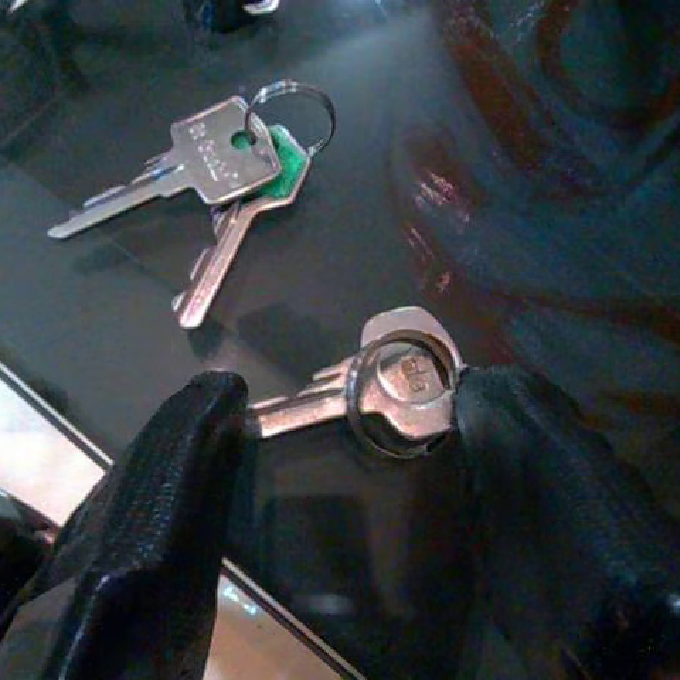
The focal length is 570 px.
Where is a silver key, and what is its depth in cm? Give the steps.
Pixel: (204, 163)
Edges: (49, 229), (268, 133)
Span in pixels = √((268 - 49)² + (229 - 133)²) = 239 px
Real span ≈ 5.1 cm
Depth = focal length × real span / span in pixels = 570 × 5.1 / 239 = 12.2 cm
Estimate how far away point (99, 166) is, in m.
0.132
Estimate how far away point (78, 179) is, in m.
0.131
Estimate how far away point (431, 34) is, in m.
0.144
